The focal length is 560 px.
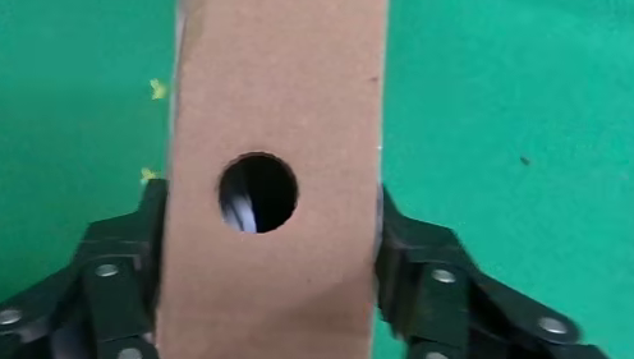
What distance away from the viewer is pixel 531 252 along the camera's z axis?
1.310 feet

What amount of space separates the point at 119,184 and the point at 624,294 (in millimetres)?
348

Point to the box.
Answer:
[283,27]

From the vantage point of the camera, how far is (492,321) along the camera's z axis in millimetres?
118

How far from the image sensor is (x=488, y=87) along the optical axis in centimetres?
40.4

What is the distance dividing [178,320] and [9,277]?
0.256 metres

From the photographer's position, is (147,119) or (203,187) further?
(147,119)

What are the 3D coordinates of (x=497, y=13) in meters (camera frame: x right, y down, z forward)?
(0.123, -0.116, 0.410)

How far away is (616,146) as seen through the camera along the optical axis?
0.420 m

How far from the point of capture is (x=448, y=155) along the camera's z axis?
393 mm

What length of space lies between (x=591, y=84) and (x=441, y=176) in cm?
12.8

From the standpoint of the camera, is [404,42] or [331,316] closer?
[331,316]

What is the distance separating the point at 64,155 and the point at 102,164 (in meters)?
0.025

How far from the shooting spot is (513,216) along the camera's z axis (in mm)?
399

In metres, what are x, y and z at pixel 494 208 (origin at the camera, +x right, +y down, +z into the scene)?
(0.117, 0.020, 0.397)

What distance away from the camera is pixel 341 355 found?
130 millimetres

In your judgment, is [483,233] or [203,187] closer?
[203,187]

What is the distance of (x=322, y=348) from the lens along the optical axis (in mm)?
130
